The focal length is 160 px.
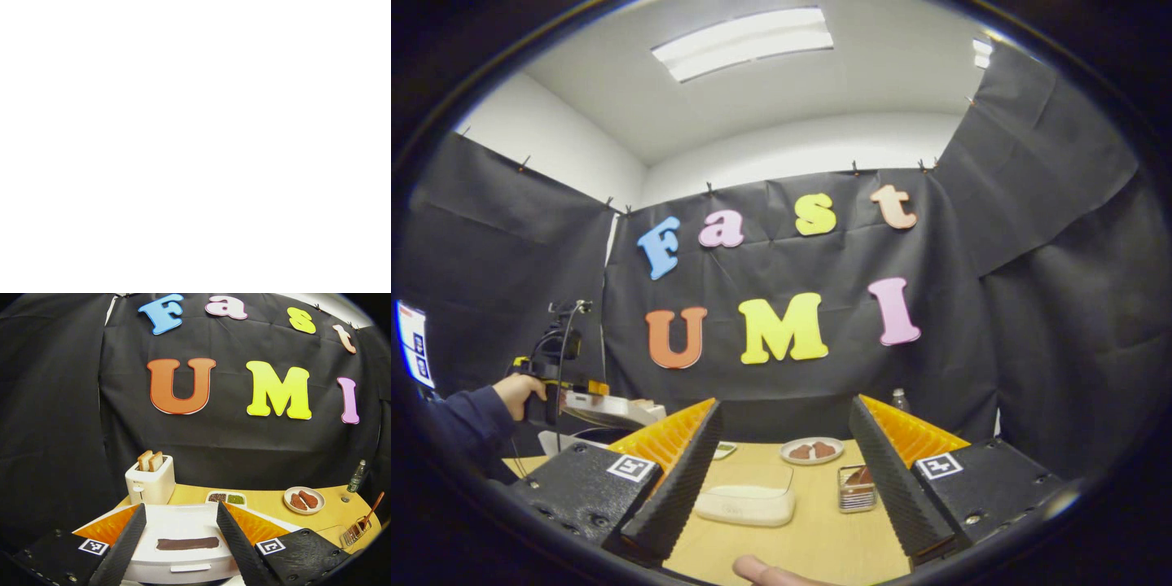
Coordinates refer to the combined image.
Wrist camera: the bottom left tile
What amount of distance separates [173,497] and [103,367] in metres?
0.742

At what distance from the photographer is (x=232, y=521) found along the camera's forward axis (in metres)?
0.106

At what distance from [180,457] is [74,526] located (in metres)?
0.677

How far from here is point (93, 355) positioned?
53.7 cm

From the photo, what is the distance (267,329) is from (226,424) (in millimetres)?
580

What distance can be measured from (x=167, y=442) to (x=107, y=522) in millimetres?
589

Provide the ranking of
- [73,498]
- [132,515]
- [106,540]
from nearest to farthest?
[106,540] < [132,515] < [73,498]

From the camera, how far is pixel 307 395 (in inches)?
22.72

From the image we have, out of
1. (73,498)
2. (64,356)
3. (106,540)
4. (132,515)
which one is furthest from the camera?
(73,498)

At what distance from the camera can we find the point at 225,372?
0.610 meters

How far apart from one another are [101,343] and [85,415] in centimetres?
43.0

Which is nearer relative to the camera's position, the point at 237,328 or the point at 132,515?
the point at 132,515

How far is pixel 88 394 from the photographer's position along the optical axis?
573 millimetres

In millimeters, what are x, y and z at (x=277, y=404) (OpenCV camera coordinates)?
(357, -169, 612)

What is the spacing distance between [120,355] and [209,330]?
0.439 meters

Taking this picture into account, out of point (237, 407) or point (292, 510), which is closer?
point (292, 510)

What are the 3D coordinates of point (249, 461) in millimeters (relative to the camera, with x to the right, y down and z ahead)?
(241, 111, 669)

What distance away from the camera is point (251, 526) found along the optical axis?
9.5 centimetres

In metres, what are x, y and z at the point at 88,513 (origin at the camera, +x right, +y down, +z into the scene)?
(-0.527, 0.427, 0.585)

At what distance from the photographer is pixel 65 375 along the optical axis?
1.440 feet

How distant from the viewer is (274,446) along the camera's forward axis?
645mm

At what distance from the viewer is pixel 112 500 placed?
28.85 inches
